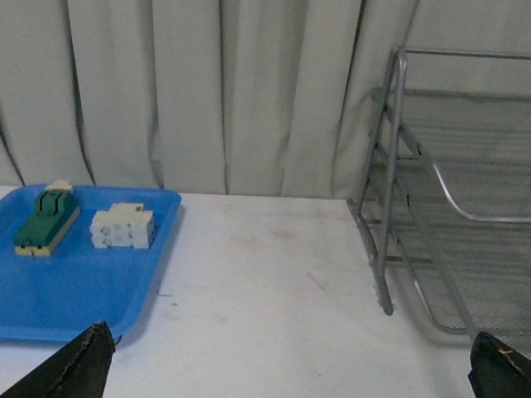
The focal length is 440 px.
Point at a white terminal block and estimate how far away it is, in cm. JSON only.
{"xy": [125, 225], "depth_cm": 58.9}
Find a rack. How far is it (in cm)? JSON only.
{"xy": [450, 195], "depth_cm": 37.6}
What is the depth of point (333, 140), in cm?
68.4
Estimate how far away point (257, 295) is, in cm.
52.9
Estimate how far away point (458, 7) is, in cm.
58.1
